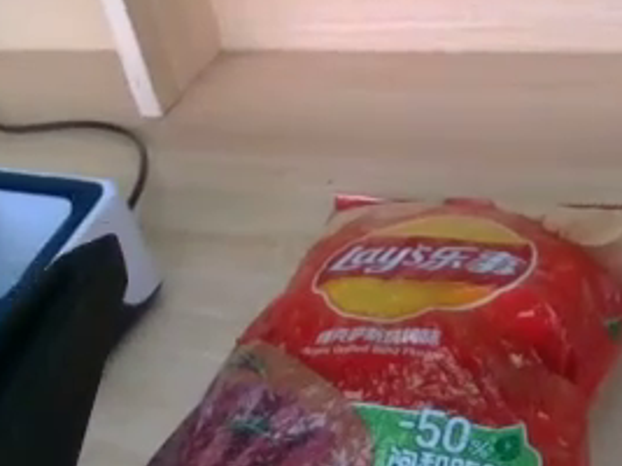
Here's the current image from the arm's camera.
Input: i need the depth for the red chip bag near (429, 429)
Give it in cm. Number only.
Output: 21.8
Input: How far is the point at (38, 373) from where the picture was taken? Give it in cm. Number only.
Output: 9.1
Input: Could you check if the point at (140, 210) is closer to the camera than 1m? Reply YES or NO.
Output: YES
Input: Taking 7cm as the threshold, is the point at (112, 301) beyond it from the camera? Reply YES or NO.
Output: YES
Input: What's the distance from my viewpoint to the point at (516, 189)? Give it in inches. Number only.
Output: 15.5
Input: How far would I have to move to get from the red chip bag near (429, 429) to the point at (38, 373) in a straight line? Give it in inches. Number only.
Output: 5.9
